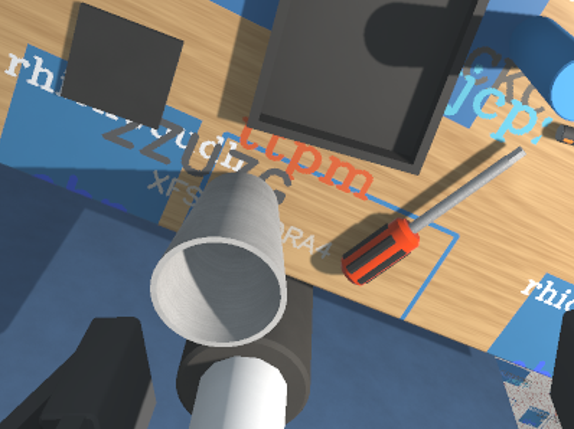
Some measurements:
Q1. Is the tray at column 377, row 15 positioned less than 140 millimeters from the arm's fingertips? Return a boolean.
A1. False

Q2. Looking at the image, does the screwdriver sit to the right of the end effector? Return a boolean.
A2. True

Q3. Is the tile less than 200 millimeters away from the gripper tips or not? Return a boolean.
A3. False

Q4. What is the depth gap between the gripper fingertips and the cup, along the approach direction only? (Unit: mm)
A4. 241 millimeters

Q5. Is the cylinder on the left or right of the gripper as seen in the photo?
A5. Right

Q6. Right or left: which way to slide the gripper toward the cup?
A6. Left

